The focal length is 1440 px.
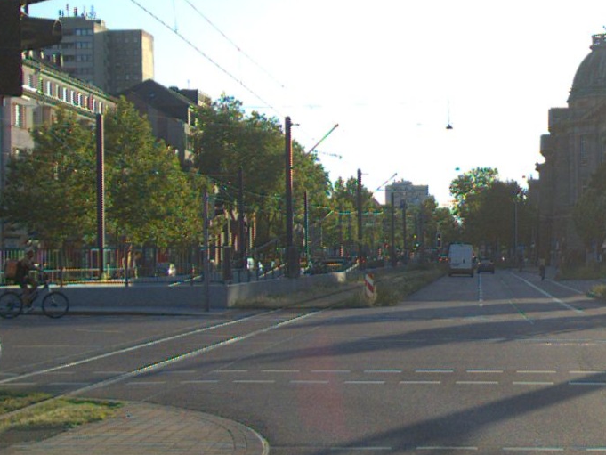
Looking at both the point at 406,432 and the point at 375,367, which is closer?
the point at 406,432

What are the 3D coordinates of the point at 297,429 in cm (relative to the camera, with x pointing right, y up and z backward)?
(-5, -174, -1314)

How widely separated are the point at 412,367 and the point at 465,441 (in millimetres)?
8240

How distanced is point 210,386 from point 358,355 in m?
5.66

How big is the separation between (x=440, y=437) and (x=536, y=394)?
4048 millimetres

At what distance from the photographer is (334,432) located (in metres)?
12.7

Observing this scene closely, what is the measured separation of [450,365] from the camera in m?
20.8

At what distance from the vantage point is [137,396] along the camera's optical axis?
55.2 ft

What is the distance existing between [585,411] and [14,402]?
20.4 feet

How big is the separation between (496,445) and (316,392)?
520cm

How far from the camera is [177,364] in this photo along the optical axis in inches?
869

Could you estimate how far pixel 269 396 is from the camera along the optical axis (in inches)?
640

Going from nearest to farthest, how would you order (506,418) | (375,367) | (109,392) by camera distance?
(506,418)
(109,392)
(375,367)

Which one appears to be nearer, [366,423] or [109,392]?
[366,423]

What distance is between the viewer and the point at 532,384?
57.9 ft

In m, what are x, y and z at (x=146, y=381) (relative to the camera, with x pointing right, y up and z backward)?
(-2.00, -1.91, -19.14)

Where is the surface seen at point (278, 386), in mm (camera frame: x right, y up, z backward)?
(-296, -1835, -17576)

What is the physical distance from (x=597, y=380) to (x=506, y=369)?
75.7 inches

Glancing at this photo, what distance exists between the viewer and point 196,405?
51.5 ft

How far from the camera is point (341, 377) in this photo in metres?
18.8

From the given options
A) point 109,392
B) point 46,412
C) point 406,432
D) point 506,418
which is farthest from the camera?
point 109,392

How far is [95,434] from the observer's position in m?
13.0

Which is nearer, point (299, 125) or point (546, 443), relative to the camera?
point (546, 443)
